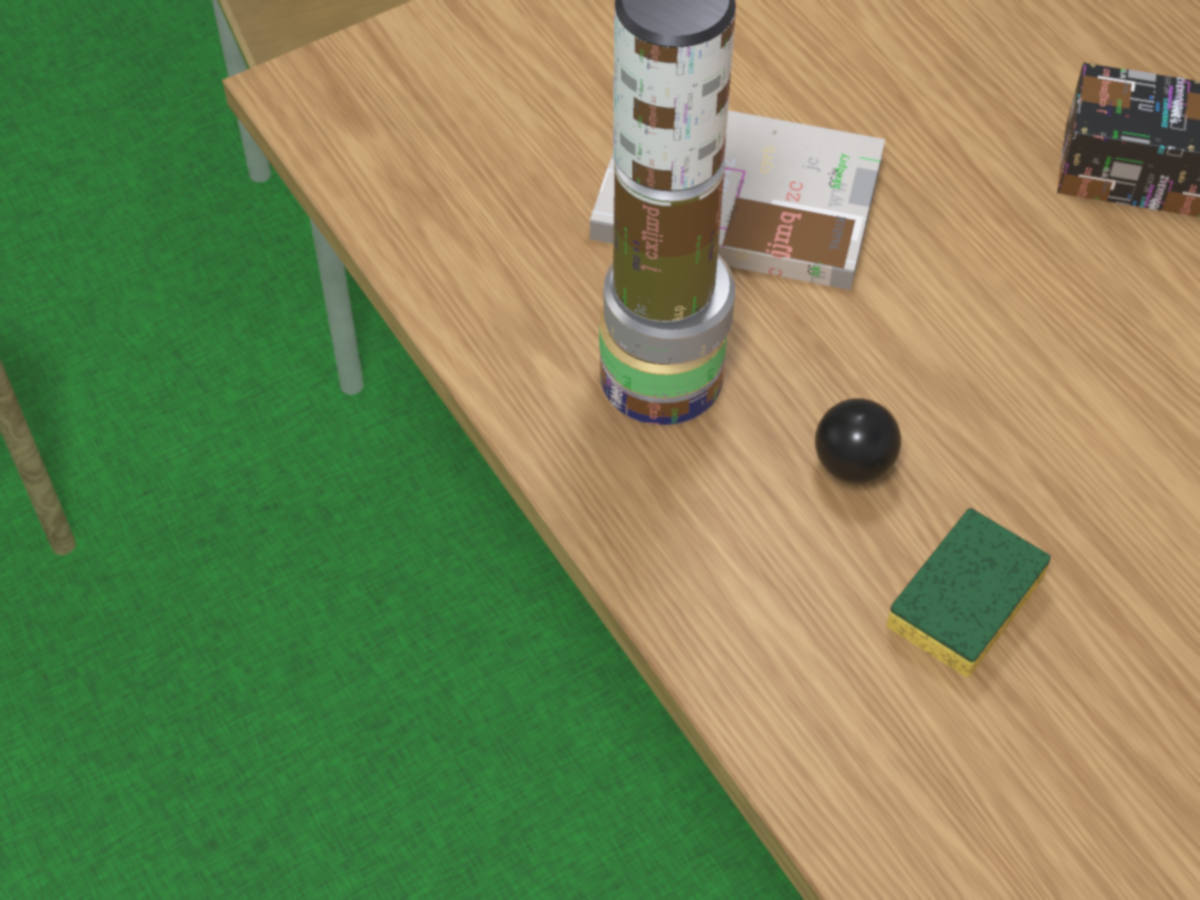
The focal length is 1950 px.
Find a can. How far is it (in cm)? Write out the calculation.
Pixel: (671, 89)
Endpoints: (614, 94), (728, 95)
Span in pixels = √((728 − 614)² + (95 − 94)²) = 114 px
Physical span ≈ 6.4 cm
Depth = focal length × physical span ÷ span in pixels = 1950 × 6.4 ÷ 114 = 109.5 cm
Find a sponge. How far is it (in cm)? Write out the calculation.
Pixel: (968, 591)
Endpoints: (927, 559), (1010, 622)
Span in pixels = √((1010 − 927)² + (622 − 559)²) = 104 px
Physical span ≈ 6.5 cm
Depth = focal length × physical span ÷ span in pixels = 1950 × 6.5 ÷ 104 = 121.9 cm
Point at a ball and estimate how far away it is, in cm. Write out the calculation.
Pixel: (858, 441)
Endpoints: (815, 441), (901, 441)
Span in pixels = 901 − 815 = 86 px
Physical span ≈ 5.5 cm
Depth = focal length × physical span ÷ span in pixels = 1950 × 5.5 ÷ 86 = 124.7 cm
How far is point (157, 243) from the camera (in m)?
2.532
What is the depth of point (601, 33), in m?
1.540
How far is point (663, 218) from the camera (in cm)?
115.5
